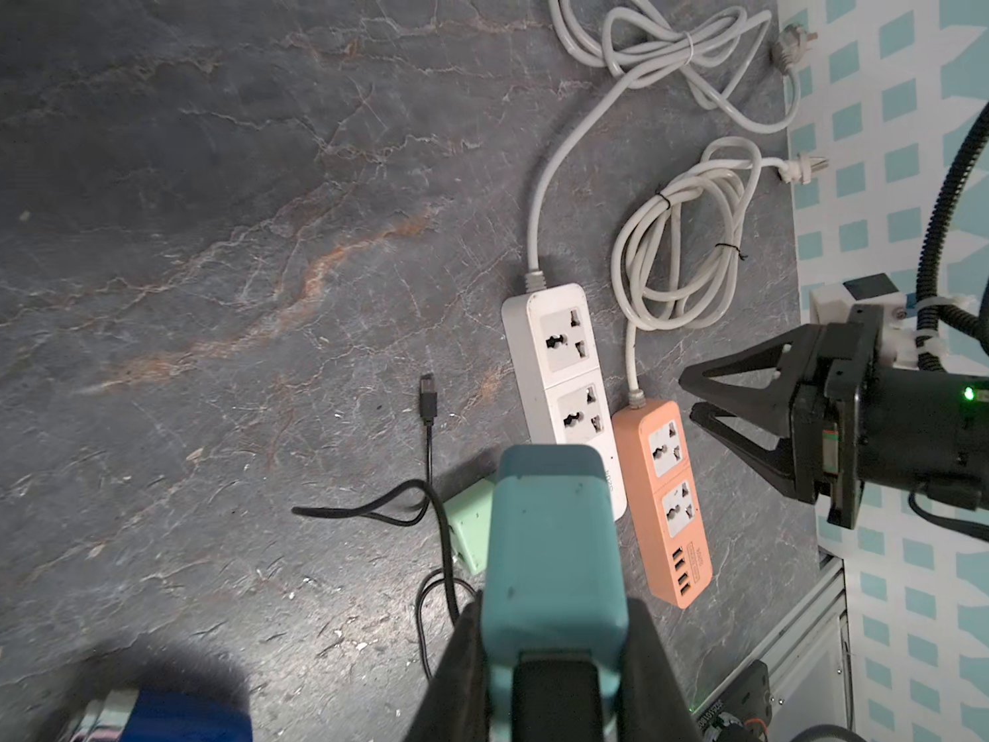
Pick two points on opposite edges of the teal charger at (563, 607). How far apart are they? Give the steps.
Real span ≈ 2.5 cm
Opposite edges: (480, 616), (626, 601)
Span in the image = sqrt((626 - 480)^2 + (616 - 601)^2) = 147 px
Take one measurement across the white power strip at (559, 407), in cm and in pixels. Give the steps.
Real span ≈ 5.6 cm
Opposite edges: (525, 415), (606, 397)
Span in the image = sqrt((606 - 525)^2 + (415 - 397)^2) = 83 px
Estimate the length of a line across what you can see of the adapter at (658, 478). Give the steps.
Real span ≈ 16.1 cm
Opposite edges: (643, 405), (685, 608)
Span in the image = sqrt((685 - 643)^2 + (608 - 405)^2) = 207 px
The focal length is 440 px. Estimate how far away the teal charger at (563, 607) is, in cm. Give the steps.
Distance from the camera = focal length * real span / span in the image = 440 * 2.5 / 147 = 7.5 cm
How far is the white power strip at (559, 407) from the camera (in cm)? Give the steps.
Distance from the camera = focal length * real span / span in the image = 440 * 5.6 / 83 = 29.7 cm
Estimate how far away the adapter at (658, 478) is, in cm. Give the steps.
Distance from the camera = focal length * real span / span in the image = 440 * 16.1 / 207 = 34.2 cm
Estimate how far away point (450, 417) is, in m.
0.271
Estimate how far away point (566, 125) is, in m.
0.320
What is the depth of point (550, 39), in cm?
31.1
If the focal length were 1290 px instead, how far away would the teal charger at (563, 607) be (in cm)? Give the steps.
Distance from the camera = focal length * real span / span in the image = 1290 * 2.5 / 147 = 21.9 cm
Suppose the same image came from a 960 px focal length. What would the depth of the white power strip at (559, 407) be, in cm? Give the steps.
Distance from the camera = focal length * real span / span in the image = 960 * 5.6 / 83 = 64.8 cm
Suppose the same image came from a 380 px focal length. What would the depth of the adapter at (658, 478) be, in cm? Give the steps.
Distance from the camera = focal length * real span / span in the image = 380 * 16.1 / 207 = 29.6 cm
